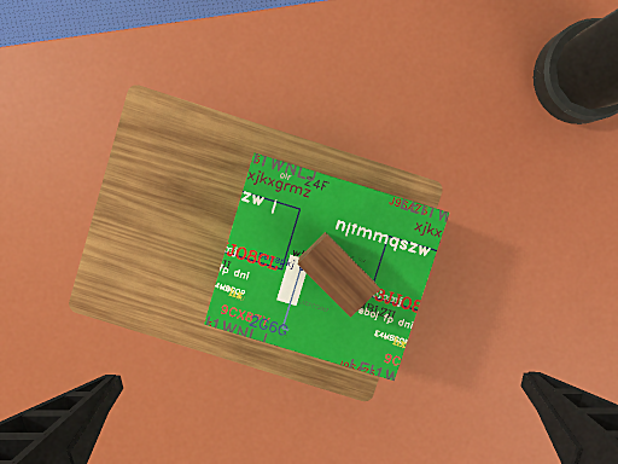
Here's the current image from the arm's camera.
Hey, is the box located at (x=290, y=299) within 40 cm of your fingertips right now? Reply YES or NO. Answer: YES.
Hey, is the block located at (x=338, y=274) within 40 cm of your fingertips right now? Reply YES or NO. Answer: YES.
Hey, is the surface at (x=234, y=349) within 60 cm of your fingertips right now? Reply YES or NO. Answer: YES.
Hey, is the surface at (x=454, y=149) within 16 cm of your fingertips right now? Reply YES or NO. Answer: NO.
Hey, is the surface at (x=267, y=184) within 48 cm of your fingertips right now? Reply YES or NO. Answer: YES.
